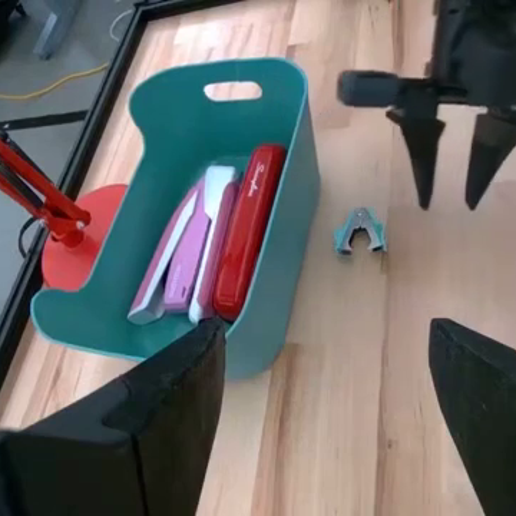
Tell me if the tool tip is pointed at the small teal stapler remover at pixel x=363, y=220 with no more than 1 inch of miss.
No.
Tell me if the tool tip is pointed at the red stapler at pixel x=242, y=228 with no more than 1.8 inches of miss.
No.
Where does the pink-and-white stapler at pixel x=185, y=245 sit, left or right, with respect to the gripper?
That's left.
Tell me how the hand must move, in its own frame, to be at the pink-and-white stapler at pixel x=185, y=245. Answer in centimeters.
In the gripper's own frame, the offset from the fingertips to the pink-and-white stapler at pixel x=185, y=245 is 11.0 centimeters left, 8.1 centimeters down and 32.4 centimeters forward.
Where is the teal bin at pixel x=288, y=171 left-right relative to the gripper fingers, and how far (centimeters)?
Probably 1.1 centimeters left.
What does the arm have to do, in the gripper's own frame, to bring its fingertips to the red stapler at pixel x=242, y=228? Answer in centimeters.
In the end effector's own frame, reaching the red stapler at pixel x=242, y=228 takes a move of 5.2 centimeters left, 5.6 centimeters down and 29.7 centimeters forward.
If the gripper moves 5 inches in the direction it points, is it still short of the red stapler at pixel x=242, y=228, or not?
Yes.
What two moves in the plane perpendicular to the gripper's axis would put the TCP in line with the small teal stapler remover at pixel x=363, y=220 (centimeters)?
The gripper should go 5.6 centimeters right and 5.3 centimeters down.
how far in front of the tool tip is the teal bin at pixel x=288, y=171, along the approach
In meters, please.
Roughly 0.249 meters ahead of the tips.
